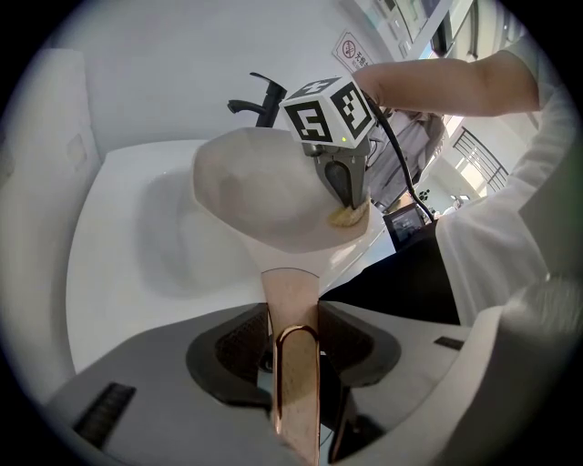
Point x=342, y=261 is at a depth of 23.4 centimetres.
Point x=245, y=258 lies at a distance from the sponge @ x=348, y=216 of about 18.1 centimetres.
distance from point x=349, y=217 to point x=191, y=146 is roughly 37.3 centimetres
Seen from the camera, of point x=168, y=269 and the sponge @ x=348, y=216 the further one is the sponge @ x=348, y=216.
